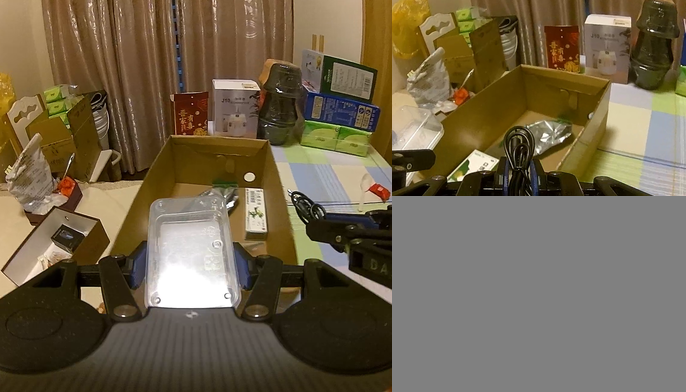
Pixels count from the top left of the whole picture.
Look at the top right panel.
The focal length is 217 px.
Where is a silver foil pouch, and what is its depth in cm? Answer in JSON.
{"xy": [549, 134], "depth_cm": 42.6}
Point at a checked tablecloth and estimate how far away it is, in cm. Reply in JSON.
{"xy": [664, 142], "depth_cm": 38.7}
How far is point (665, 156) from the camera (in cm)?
36.0
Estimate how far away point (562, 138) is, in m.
0.422
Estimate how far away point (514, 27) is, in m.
1.547
